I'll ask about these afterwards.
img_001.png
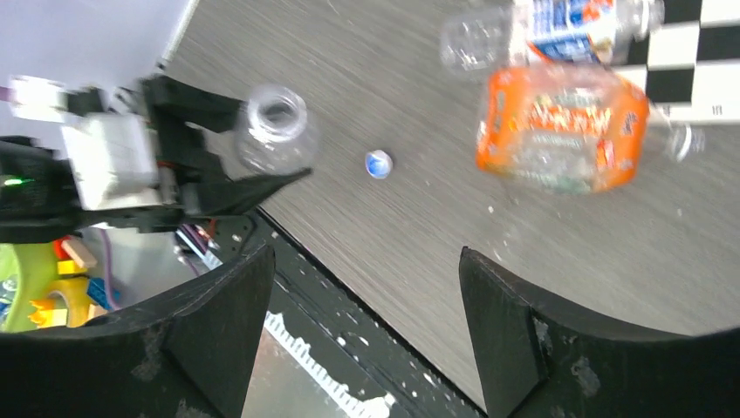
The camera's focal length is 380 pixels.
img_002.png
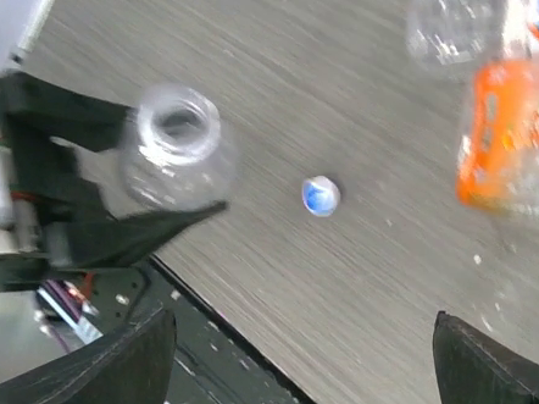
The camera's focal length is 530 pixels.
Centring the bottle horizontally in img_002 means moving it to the left.
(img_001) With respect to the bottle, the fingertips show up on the left side of the frame.
